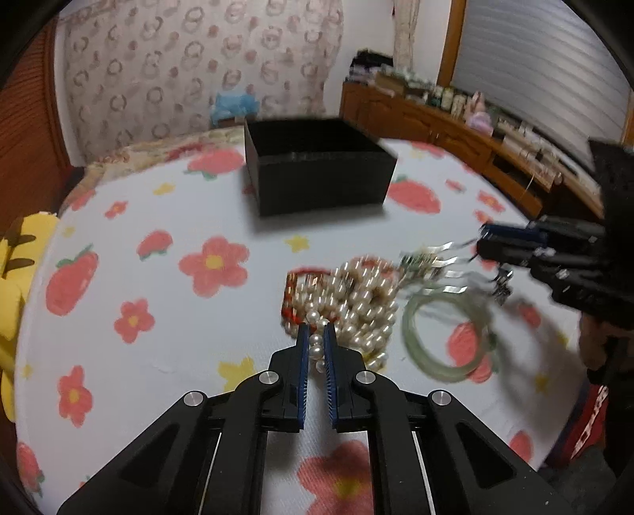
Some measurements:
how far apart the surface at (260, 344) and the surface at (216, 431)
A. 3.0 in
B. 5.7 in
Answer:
A
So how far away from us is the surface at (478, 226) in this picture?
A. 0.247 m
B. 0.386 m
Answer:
A
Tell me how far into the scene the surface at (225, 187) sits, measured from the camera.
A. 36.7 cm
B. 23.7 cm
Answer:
B
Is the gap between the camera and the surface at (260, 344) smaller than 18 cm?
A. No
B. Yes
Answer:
B
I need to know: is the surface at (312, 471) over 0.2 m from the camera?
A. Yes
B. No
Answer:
B
